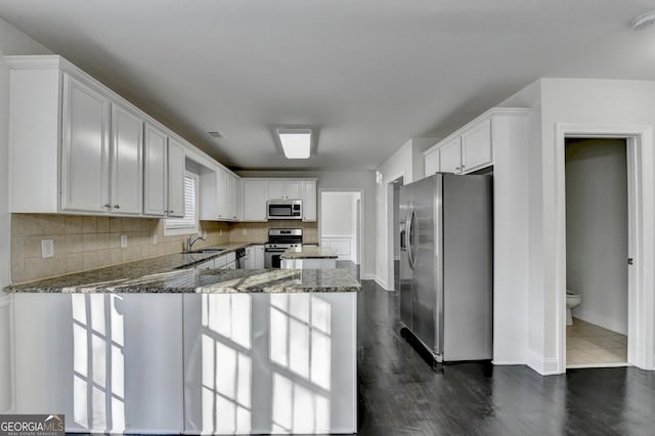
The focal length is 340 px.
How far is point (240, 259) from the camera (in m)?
5.715
